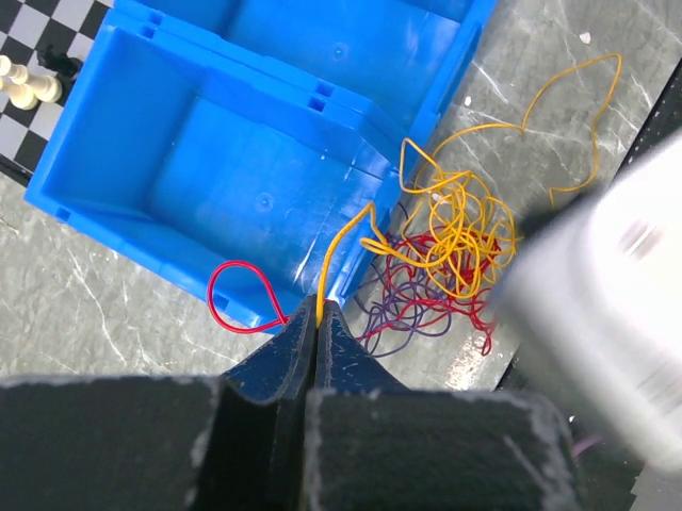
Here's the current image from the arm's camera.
What's the distance from my viewpoint to pixel <448, 26>? A rough figure will do. -> approximately 36 cm
So how far away from us is pixel <172, 80> in this picture? A rough figure will do. -> approximately 36 cm
the depth at pixel <370, 466>? A rough figure will do. -> approximately 3 cm
How far from the camera would you say pixel <140, 335> is? A rough figure will do. -> approximately 40 cm
Which one is closer to the lens, pixel <116, 26> or pixel <64, 58>, in this image? -> pixel <116, 26>
What's the distance between pixel <64, 58> and pixel <45, 113>? A rough figure will do. -> approximately 6 cm
Camera-to-pixel <45, 113> range? A rough figure will do. -> approximately 41 cm
